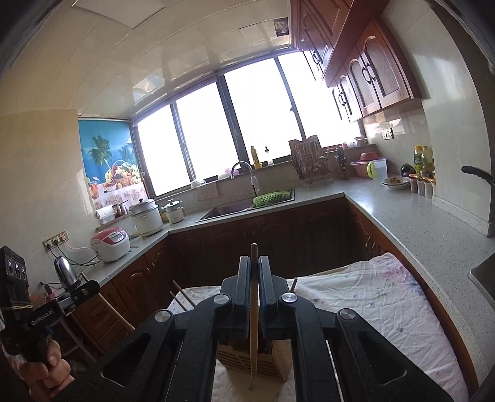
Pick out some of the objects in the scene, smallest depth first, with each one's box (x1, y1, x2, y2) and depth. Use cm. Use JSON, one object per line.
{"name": "wooden utensil holder", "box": [217, 340, 293, 382], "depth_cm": 23.0}
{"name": "white plate", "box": [382, 176, 410, 186], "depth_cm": 92.6}
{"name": "white red rice cooker", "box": [90, 227, 130, 262], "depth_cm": 100.2}
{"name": "clear plastic pitcher", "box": [367, 159, 388, 185], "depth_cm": 101.5}
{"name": "green plastic basket", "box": [253, 191, 291, 207], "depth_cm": 136.8}
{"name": "white electric pot", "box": [129, 199, 163, 237], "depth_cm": 150.1}
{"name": "metal sink", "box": [197, 189, 295, 222], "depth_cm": 166.0}
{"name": "metal faucet", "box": [230, 161, 260, 197], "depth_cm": 167.3}
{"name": "white electric pot", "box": [162, 199, 187, 224], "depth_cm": 172.0}

